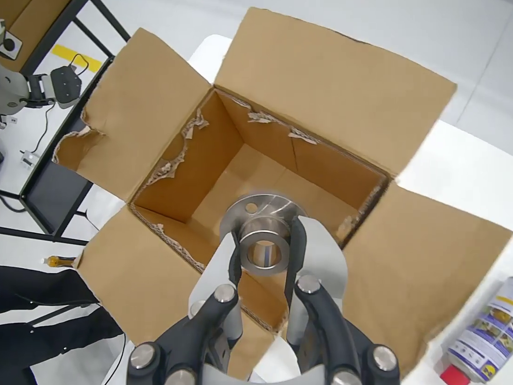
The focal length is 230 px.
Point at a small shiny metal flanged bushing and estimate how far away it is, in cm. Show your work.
Position in the image: (261, 219)
Endpoints: (245, 268), (272, 194)
Size in pixels = sqrt((272 - 245)**2 + (268 - 194)**2) = 79 px
True size ~ 4.5 cm
Depth = focal length * true size / size in pixels = 230 * 4.5 / 79 = 13.1 cm
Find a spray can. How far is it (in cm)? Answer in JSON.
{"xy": [512, 313], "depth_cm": 29.0}
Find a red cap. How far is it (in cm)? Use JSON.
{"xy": [454, 377], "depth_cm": 31.2}
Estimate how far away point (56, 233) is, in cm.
83.1
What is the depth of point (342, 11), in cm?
122.9
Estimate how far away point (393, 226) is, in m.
0.246
